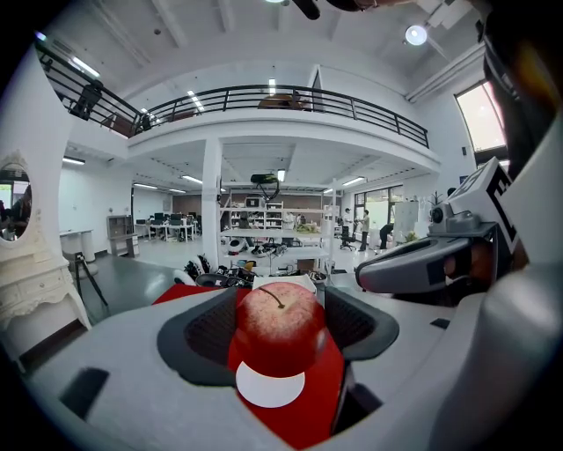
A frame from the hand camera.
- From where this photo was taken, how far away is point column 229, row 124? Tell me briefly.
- It's about 6.1 ft away.
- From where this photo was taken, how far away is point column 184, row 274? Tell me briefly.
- It's about 4.5 ft away.
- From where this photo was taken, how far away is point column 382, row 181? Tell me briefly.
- It's about 14.8 ft away.
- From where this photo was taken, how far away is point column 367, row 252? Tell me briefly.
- It's about 14.2 ft away.
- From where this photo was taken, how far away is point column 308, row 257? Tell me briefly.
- It's about 7.5 ft away.
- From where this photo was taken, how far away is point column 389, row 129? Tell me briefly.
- It's about 7.3 ft away.
